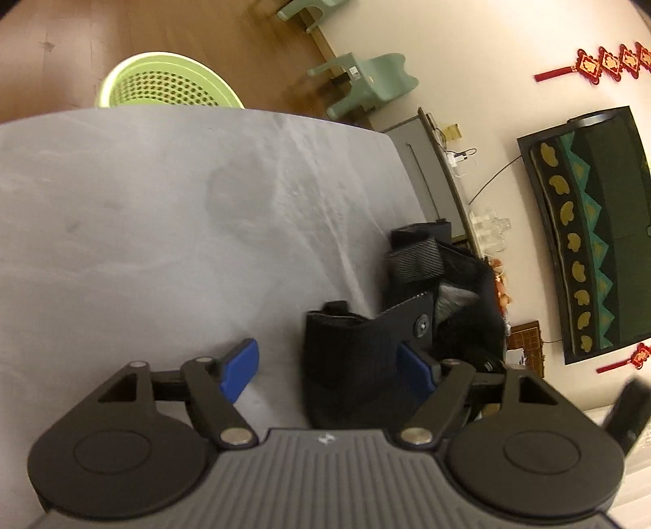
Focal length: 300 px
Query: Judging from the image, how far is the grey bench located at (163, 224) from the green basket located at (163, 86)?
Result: It's about 40.0 cm.
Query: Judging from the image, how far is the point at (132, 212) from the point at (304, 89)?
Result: It's about 149.0 cm.
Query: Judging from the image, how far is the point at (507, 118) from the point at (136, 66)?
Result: It's about 166.1 cm.
